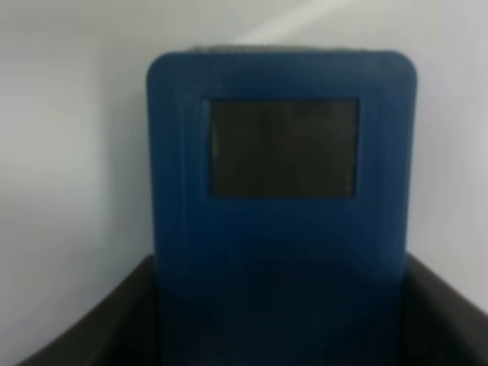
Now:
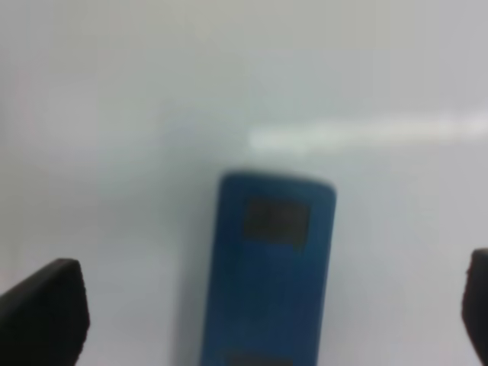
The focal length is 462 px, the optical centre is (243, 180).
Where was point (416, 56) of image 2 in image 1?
out of view
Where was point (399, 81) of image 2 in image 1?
out of view
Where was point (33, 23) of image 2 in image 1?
out of view
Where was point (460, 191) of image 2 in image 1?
out of view
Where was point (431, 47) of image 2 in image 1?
out of view
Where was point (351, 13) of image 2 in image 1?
out of view
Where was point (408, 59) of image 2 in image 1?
out of view
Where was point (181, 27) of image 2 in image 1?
out of view
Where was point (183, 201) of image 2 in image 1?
out of view
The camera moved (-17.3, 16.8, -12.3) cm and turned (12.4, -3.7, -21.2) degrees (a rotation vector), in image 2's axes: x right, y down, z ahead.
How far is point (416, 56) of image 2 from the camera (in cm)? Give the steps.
In image 1: out of view, so can't triangulate
Estimated depth ≈ 18.1 cm
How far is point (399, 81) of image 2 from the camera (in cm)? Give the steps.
In image 1: out of view, so can't triangulate
Estimated depth ≈ 18.3 cm
